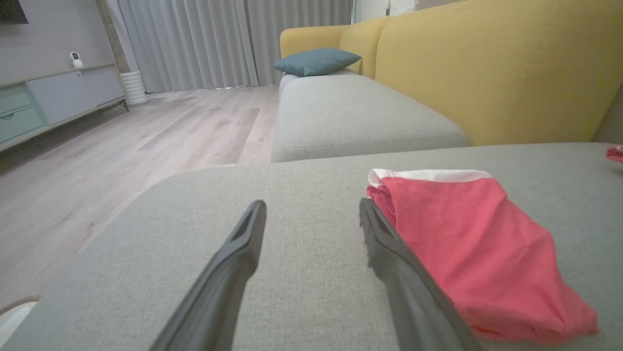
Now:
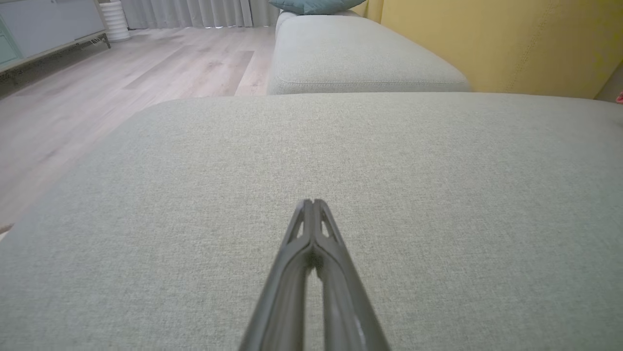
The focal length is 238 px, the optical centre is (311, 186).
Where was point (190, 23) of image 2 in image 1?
[201, 86]
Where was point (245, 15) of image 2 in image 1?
[251, 76]
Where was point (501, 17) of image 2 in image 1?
[486, 73]
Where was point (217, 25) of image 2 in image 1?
[226, 86]
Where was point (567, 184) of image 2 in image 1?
[575, 253]
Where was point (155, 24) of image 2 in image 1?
[170, 88]
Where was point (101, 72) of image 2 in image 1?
[119, 135]
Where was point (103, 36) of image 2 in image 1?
[122, 101]
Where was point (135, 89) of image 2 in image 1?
[149, 150]
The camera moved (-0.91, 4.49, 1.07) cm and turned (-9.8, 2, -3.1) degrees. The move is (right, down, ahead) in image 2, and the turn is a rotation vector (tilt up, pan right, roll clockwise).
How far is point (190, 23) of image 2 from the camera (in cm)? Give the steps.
Match in image 1: (201, 86)
Lens distortion: small
With the camera's turn undone = (201, 86) rotated by (9.8, -2, 3.1) degrees = (187, 24)
Parallax in x = 187 - 190 = -3 px, too small to triangulate
Depth by eye ≈ 311.1 cm
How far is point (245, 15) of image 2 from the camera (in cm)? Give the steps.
Match in image 1: (251, 76)
Lens distortion: small
With the camera's turn undone = (251, 76) rotated by (9.8, -2, 3.1) degrees = (243, 17)
Parallax in x = 243 - 245 = -2 px, too small to triangulate
Depth by eye ≈ 308.9 cm
